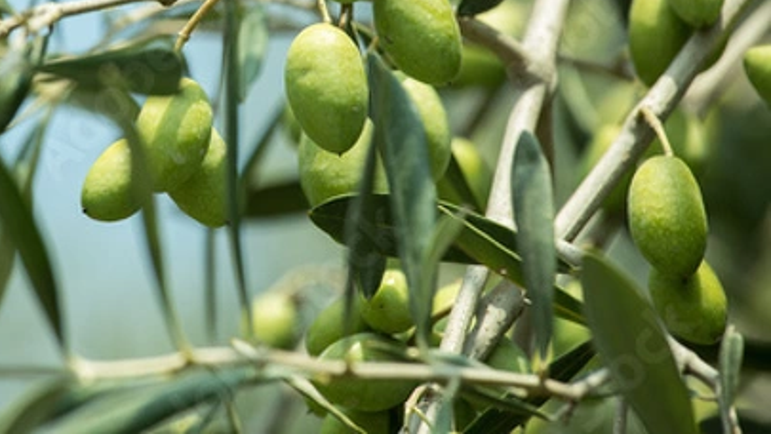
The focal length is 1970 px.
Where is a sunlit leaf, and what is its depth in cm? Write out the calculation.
Pixel: (535, 235)
Opposite edges: (528, 132), (545, 358)
Span in the image = sqrt((545 - 528)**2 + (358 - 132)**2) = 227 px
Physical span ~ 3.7 cm
Depth = focal length * physical span / span in the image = 1970 * 3.7 / 227 = 32.1 cm
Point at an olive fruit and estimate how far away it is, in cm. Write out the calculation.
Pixel: (326, 86)
Opposite edges: (316, 23), (339, 153)
Span in the image = sqrt((339 - 316)**2 + (153 - 23)**2) = 132 px
Physical span ~ 2.2 cm
Depth = focal length * physical span / span in the image = 1970 * 2.2 / 132 = 32.8 cm
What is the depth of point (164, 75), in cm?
32.5
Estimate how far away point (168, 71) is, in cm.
32.6
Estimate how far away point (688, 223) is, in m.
0.35
